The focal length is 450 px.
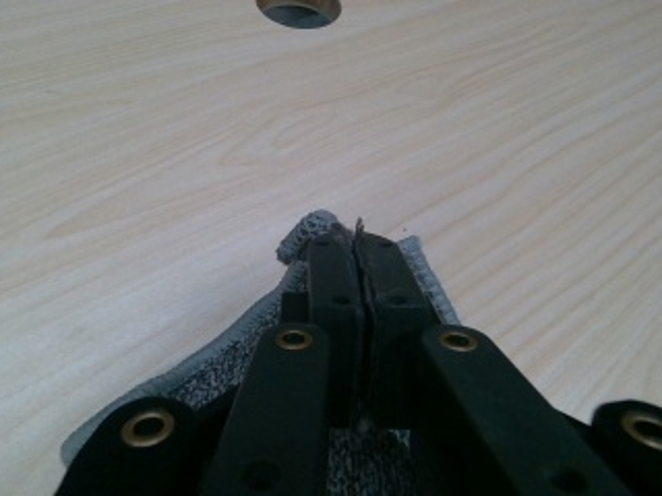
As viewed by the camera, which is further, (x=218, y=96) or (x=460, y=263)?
(x=218, y=96)

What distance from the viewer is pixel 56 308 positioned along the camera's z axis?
5.94 inches

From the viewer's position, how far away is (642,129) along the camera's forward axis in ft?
0.827

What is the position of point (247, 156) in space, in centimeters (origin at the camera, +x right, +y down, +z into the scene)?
(-3.7, -4.1, 19.8)

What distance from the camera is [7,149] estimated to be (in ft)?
0.590

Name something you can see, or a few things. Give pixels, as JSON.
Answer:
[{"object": "towel", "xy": [315, 232]}]

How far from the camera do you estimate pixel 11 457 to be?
12.7 cm

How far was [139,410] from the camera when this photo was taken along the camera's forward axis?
2.42 inches

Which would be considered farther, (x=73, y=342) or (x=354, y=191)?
(x=354, y=191)

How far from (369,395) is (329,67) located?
0.196 meters

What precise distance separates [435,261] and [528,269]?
0.041m

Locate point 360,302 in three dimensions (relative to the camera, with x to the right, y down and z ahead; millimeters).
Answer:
(6, 10, 86)

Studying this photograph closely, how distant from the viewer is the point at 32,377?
13.9 centimetres

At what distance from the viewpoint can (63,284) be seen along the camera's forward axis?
0.511 ft

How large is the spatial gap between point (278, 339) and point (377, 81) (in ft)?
0.643

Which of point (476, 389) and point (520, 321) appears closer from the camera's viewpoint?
point (476, 389)

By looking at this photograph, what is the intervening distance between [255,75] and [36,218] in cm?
12.2

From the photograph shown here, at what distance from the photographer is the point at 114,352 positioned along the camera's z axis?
0.147 meters
